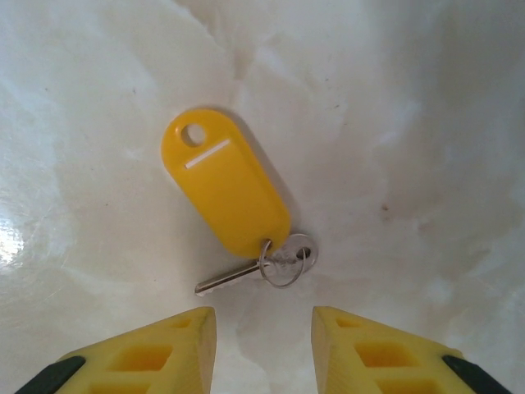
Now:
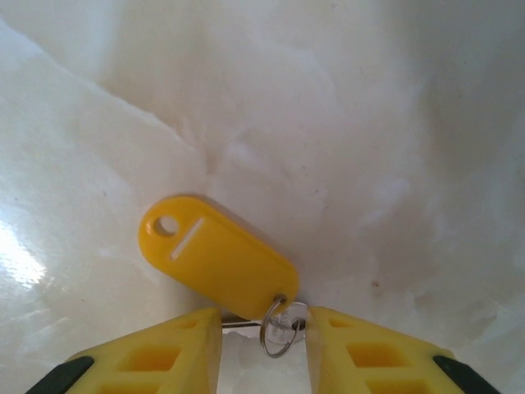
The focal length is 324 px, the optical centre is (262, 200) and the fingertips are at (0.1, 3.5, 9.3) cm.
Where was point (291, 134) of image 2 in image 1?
[318, 43]
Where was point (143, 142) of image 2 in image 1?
[176, 39]
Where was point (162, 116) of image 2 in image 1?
[196, 12]
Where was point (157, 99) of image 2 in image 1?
out of view
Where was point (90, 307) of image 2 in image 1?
[113, 212]
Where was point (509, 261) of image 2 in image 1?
[507, 194]
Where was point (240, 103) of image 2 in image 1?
[272, 5]
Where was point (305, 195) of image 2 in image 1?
[326, 109]
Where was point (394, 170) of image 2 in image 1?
[410, 90]
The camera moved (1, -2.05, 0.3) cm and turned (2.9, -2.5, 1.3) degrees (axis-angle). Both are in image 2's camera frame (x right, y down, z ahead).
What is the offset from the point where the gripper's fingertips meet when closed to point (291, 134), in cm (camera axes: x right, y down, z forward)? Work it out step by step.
Match in image 1: (318, 43)
Lens distortion: small
Corrected for the turn = (318, 43) rotated by (-2.9, 2.5, -1.3) degrees = (328, 60)
Shift in y = 60 - 134 = -74 px
Pixels from centre = 60 - 200 = -140 px
Depth = (focal length * move down - pixels from centre * move ahead) / shift = (324 * (-2.05) - (-140) * 0.3) / (-74) = (-664.2 - (-42)) / (-74) = -622.2 / (-74) = 8.4 cm
Right of the camera = (x - centre x) * depth / focal length = (291 - 262) * 8.4 / 324 = 0.8 cm
Down from the camera = (y - centre y) * depth / focal length = (134 - 200) * 8.4 / 324 = -1.7 cm
Offset = (right, down, depth) - fingertips = (0.8, -1.7, 8.4) - (0.1, 3.5, 9.3) = (0.7, -5.2, -0.9) cm
Would the fingertips close on that exact spot? no
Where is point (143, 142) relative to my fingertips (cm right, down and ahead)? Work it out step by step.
Match in image 1: (176, 39)
Lens distortion: small
Corrected for the turn = (176, 39) rotated by (-2.9, 2.5, -1.3) degrees = (189, 62)
Shift in y = 62 - 142 = -80 px
Pixels from centre = 62 - 200 = -138 px
Depth = (focal length * move down - pixels from centre * move ahead) / shift = (324 * (-2.05) - (-138) * 0.3) / (-80) = (-664.2 - (-41.4)) / (-80) = -622.8 / (-80) = 7.8 cm
Right of the camera = (x - centre x) * depth / focal length = (143 - 262) * 7.8 / 324 = -2.9 cm
Down from the camera = (y - centre y) * depth / focal length = (142 - 200) * 7.8 / 324 = -1.4 cm
Offset = (right, down, depth) - fingertips = (-2.9, -1.4, 7.8) - (0.1, 3.5, 9.3) = (-3.0, -4.9, -1.5) cm
Would the fingertips close on that exact spot? no
